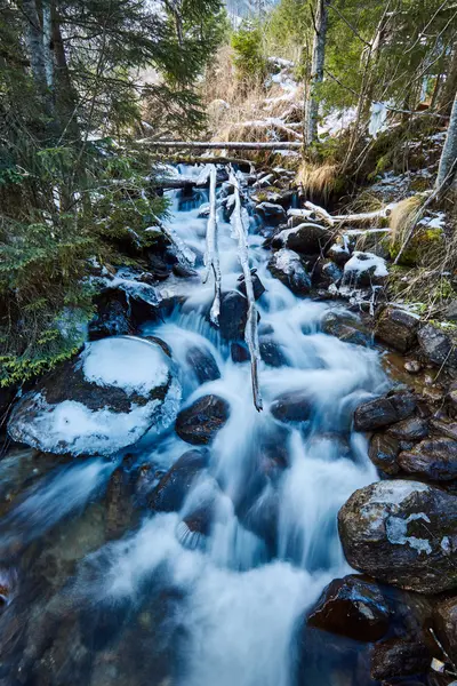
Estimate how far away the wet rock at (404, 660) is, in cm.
224.0
